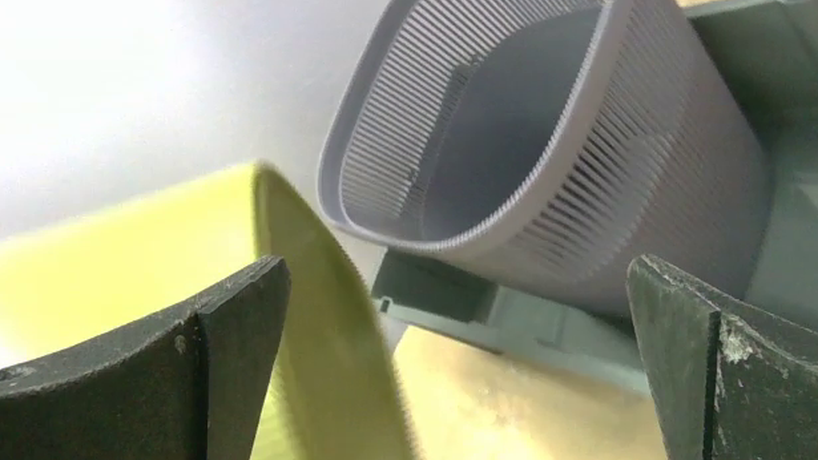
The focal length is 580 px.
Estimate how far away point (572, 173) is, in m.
0.318
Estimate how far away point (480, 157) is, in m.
0.523
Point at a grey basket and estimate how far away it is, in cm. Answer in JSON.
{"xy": [482, 192], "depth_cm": 52.9}
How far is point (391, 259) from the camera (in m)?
0.586
